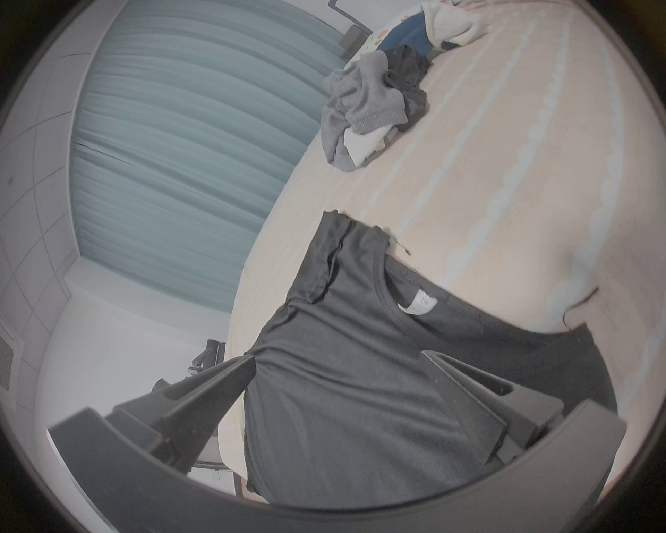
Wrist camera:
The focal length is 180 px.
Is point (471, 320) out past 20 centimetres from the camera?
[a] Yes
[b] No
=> b
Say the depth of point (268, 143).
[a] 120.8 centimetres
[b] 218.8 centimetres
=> a
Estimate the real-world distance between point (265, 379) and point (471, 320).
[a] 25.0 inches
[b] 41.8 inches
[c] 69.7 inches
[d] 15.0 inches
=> d
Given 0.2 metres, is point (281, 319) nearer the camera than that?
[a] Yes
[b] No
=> b
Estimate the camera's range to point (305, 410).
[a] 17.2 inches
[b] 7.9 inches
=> b
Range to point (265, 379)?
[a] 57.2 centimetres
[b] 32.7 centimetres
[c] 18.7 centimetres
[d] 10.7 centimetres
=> b
